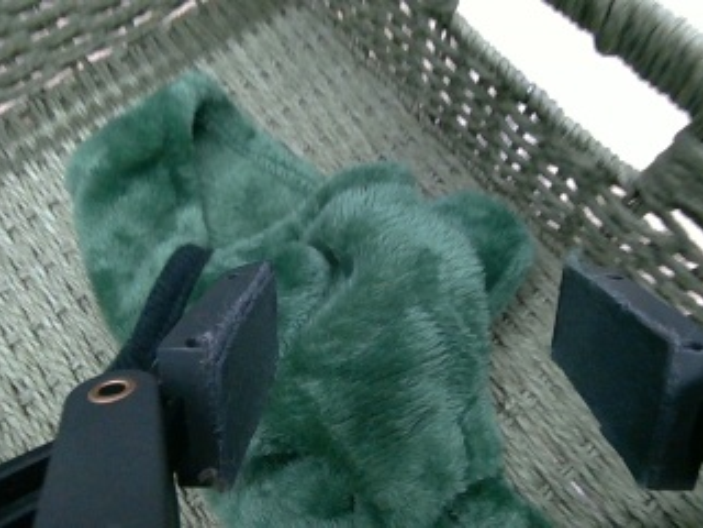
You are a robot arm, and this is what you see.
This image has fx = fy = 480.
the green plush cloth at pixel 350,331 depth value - 14.8 cm.
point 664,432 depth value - 6.9 cm.
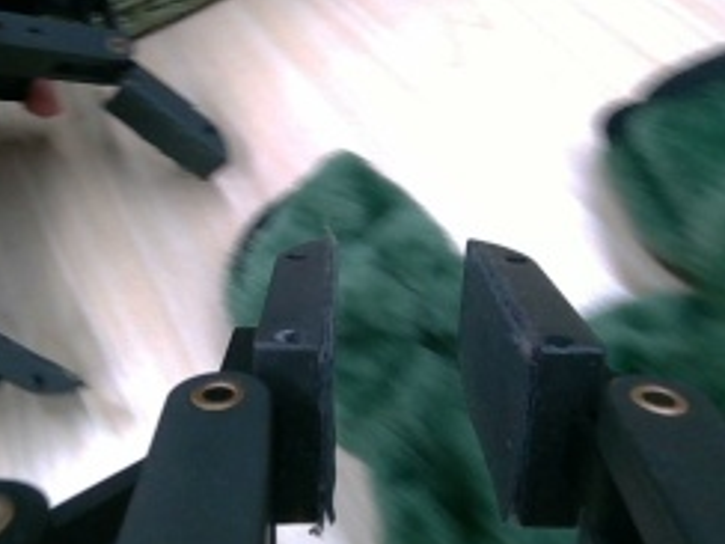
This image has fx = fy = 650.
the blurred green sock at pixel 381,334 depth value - 15.9 cm.
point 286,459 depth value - 7.6 cm.
